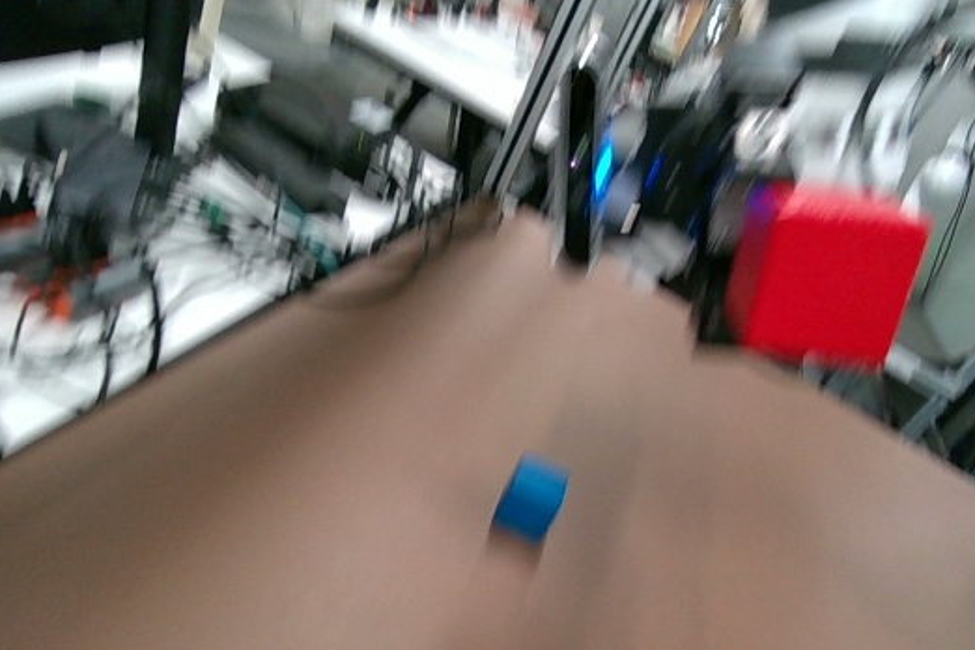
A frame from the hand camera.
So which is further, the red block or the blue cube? The blue cube
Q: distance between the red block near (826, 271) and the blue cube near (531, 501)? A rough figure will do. About 41 centimeters
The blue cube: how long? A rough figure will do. About 7 centimeters
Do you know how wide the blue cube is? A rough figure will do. About 5 centimeters
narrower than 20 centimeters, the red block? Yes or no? Yes
